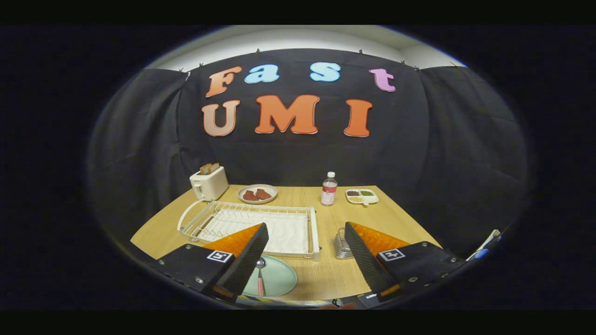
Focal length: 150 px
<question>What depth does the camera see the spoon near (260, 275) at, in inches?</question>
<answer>around 11.1 in</answer>
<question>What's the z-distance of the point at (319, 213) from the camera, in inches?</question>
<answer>around 23.7 in</answer>
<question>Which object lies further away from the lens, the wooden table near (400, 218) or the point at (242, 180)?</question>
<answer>the point at (242, 180)</answer>
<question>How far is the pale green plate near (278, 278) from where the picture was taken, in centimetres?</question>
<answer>around 28.1 cm</answer>
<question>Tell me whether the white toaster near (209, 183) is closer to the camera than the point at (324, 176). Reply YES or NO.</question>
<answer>YES</answer>
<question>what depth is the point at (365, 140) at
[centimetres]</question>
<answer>around 78.7 cm</answer>
